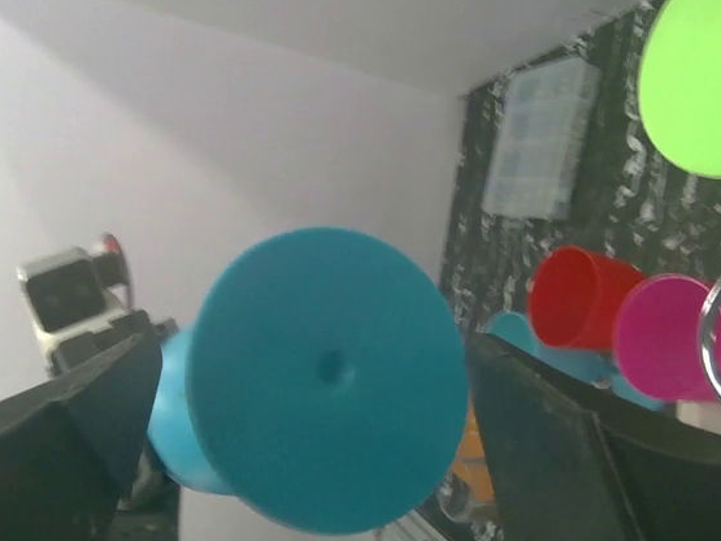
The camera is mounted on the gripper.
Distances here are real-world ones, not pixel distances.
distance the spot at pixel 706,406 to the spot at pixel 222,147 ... 753mm
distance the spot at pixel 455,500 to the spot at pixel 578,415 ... 836mm
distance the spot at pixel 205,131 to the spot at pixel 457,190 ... 444mm
